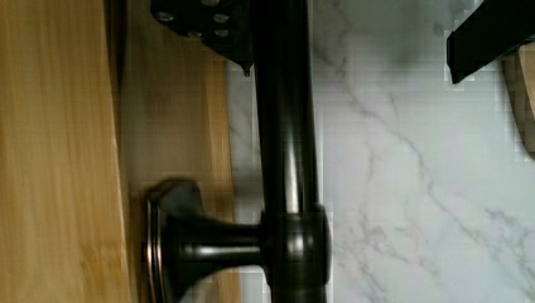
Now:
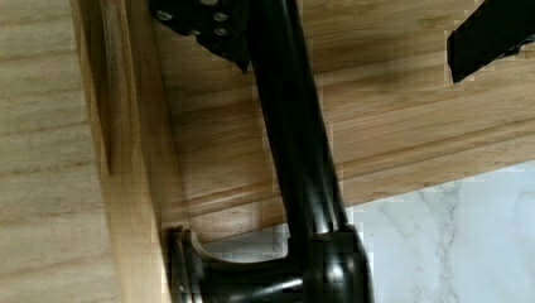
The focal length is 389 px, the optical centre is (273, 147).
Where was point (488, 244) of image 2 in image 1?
out of view
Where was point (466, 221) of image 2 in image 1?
out of view
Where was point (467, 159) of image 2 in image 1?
out of view
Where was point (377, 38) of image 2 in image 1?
out of view
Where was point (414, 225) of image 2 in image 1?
out of view
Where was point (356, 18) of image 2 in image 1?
out of view
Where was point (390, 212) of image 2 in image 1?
out of view
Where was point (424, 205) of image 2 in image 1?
out of view
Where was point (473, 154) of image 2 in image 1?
out of view
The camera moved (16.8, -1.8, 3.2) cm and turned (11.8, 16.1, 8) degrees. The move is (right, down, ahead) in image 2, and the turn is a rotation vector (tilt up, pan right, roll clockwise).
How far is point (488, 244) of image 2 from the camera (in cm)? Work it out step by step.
Match in image 1: out of view, so can't triangulate
Depth by eye ≈ 23.6 cm
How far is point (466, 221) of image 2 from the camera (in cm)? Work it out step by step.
Match in image 1: out of view, so can't triangulate
Depth by eye ≈ 23.6 cm
